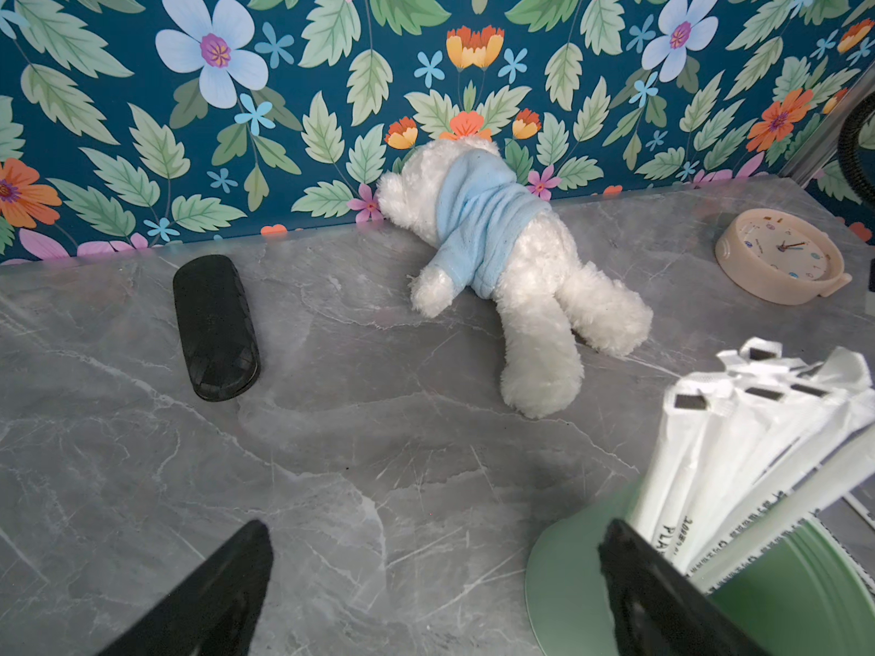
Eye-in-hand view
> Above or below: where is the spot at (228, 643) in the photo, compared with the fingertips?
Below
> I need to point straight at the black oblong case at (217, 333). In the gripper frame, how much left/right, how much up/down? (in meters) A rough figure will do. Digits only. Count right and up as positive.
-0.21, -0.07
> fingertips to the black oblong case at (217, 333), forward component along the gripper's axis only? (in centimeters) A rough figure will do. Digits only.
24
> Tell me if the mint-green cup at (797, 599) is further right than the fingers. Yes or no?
Yes
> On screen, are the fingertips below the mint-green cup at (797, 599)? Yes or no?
No
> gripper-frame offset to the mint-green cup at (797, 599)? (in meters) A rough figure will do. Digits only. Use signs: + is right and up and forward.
0.15, -0.08, 0.03
